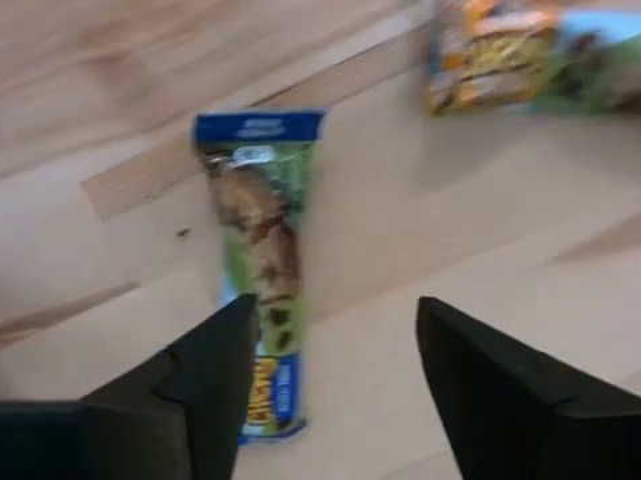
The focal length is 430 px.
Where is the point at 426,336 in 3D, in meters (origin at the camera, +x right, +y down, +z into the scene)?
(0.024, 0.022, 0.099)

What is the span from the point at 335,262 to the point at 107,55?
0.344 ft

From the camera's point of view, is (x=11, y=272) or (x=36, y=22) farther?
(x=11, y=272)

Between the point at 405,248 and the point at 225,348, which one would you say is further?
the point at 405,248

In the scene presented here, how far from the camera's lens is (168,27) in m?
0.134

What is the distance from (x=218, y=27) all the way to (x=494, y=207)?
118mm

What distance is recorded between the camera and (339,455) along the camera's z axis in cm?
19.8

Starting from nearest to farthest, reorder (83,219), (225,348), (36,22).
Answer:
(225,348)
(36,22)
(83,219)

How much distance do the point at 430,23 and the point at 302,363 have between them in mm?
136

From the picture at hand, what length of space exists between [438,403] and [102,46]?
0.462 ft

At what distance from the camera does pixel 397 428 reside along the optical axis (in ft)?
0.645

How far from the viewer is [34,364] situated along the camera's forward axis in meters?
0.165

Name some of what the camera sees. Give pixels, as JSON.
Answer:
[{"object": "blue-ended granola bar", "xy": [262, 300]}]

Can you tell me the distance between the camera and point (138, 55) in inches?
5.34

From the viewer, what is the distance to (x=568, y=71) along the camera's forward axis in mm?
146

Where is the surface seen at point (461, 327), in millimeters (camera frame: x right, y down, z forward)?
(28, 17, 87)

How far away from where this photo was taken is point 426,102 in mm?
152

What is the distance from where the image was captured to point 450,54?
0.137 m
